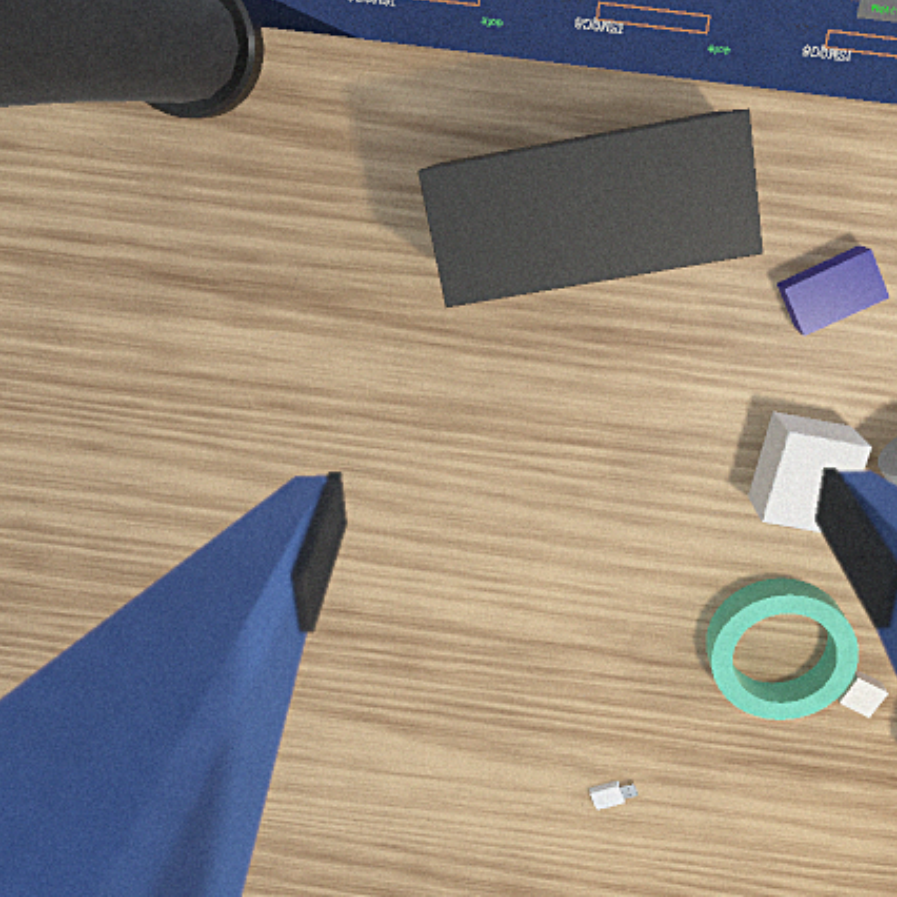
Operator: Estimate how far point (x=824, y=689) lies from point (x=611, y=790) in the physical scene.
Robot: approximately 7.5 inches
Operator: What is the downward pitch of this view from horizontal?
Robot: approximately 68 deg
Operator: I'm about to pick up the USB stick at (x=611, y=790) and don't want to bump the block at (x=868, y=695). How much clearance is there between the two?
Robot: approximately 6.9 inches
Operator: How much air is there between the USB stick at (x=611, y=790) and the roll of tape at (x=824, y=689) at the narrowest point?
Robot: approximately 4.5 inches
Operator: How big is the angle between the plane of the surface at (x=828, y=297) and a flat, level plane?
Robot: approximately 0 deg
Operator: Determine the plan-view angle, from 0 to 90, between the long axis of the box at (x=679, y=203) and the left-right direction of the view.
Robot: approximately 12 deg
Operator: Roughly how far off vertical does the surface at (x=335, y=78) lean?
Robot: approximately 90 deg
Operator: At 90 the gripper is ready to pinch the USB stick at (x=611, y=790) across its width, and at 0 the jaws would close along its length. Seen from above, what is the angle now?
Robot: approximately 19 deg
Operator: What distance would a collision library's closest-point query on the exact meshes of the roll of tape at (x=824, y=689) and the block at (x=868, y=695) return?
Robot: approximately 0.4 inches
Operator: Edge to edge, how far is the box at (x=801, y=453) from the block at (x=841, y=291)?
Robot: approximately 2.3 inches
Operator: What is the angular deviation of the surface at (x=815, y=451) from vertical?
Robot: approximately 90 deg
